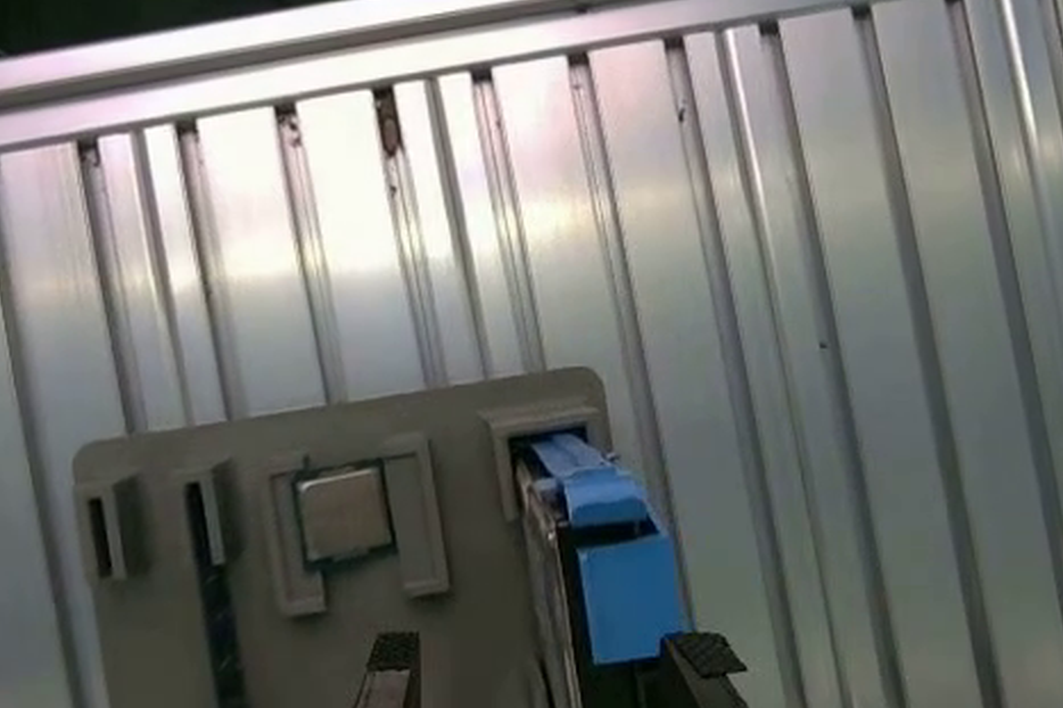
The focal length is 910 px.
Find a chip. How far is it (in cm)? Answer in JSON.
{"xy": [338, 513], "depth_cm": 34.0}
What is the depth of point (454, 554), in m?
0.350
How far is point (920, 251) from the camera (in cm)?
37.0
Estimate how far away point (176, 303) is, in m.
0.358
